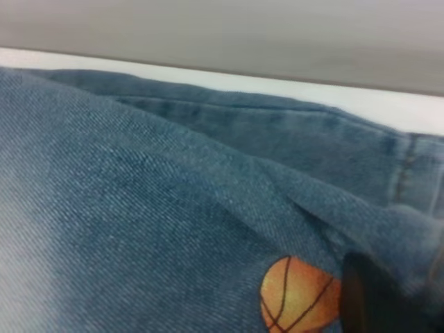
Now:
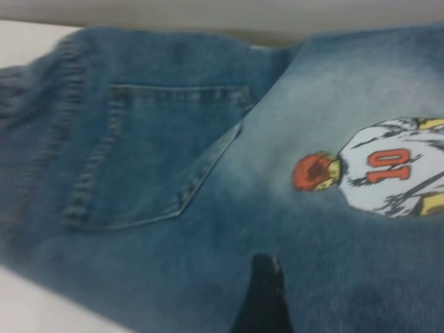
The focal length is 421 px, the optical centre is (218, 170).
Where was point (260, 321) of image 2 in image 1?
on the gripper
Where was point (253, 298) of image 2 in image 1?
on the gripper
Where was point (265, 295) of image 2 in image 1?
on the gripper
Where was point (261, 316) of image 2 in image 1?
on the gripper
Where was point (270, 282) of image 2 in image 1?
on the gripper
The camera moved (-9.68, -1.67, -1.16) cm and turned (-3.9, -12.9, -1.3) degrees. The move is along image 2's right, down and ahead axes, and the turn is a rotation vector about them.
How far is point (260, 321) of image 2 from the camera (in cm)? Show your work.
Match in image 1: it moves with the camera, so can't triangulate
Depth ≈ 8.9 cm
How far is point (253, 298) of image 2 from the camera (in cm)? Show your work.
Match in image 1: it moves with the camera, so can't triangulate
Depth ≈ 9.8 cm
